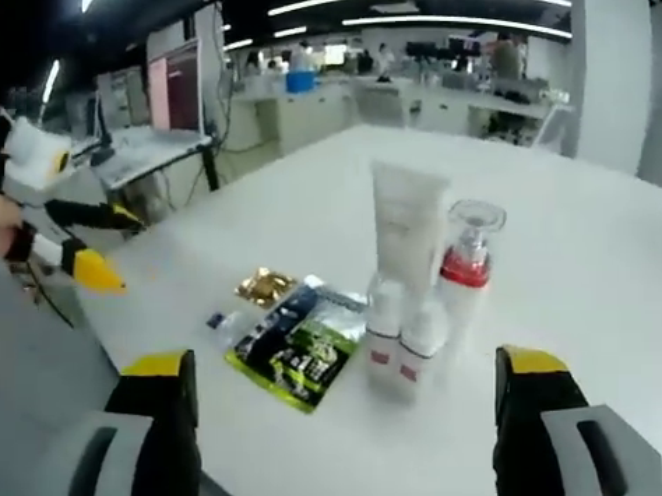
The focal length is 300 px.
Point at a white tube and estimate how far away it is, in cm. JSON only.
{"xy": [411, 217], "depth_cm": 21.2}
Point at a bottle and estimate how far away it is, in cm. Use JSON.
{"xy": [464, 280], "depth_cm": 19.2}
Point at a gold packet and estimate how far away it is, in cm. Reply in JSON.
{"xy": [264, 287], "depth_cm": 38.0}
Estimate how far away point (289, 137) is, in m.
3.00
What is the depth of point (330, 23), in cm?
432.3
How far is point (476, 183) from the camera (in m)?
0.65
